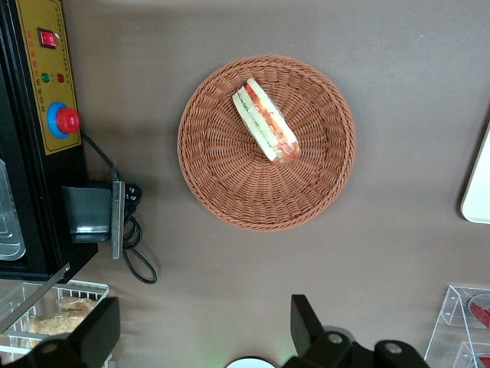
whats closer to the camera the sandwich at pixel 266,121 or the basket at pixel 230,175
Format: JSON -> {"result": "sandwich"}
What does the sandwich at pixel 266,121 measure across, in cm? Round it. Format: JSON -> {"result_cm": 5}
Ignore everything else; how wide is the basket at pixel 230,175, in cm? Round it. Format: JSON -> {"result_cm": 29}
